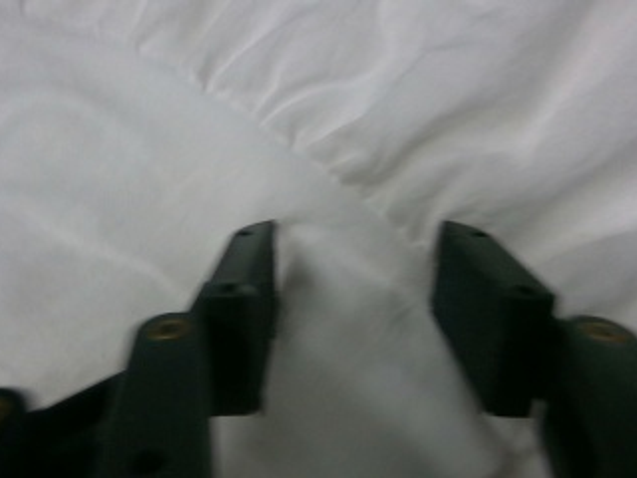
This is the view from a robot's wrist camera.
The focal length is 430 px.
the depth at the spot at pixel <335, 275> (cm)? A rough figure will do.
12

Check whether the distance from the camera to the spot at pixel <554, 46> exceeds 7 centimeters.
Yes.

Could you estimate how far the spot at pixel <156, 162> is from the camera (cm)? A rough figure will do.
17

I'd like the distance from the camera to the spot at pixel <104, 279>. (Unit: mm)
145

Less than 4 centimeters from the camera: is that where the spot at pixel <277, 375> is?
No.

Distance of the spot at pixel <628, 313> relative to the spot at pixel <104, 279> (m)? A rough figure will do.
0.16

